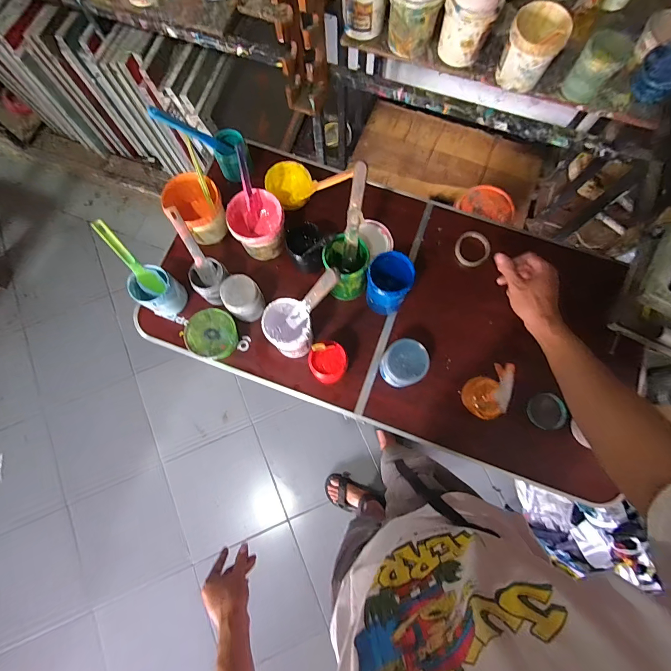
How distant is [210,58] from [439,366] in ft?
3.874

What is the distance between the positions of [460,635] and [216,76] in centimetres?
146.9

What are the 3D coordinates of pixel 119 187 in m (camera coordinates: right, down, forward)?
(-1.061, -0.727, 1.701)

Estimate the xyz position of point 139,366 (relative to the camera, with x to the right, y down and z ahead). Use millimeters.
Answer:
(-842, 135, 1489)

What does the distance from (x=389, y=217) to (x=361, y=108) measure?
93.6 centimetres

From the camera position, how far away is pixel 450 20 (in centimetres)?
82.1

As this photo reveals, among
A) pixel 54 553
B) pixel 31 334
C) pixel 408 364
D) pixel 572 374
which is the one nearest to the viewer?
pixel 572 374

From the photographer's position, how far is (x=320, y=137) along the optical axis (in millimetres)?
1166

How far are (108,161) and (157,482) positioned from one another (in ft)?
4.888

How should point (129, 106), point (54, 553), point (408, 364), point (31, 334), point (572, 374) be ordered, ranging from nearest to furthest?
point (572, 374) < point (408, 364) < point (129, 106) < point (54, 553) < point (31, 334)

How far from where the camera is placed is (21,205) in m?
1.672

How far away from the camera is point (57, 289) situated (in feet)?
5.461

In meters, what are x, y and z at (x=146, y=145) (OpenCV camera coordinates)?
(-0.828, -0.830, 1.514)

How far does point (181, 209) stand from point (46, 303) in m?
1.273

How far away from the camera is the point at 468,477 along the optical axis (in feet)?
4.692

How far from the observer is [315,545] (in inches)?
54.33

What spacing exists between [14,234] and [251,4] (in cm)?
160.4

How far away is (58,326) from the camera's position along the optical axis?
1.658 metres

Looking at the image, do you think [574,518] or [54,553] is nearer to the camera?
[574,518]

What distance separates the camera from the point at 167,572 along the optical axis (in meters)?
1.471

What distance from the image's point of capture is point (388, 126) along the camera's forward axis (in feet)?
5.216

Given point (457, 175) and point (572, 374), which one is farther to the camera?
point (457, 175)

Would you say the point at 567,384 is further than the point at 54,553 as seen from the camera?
No
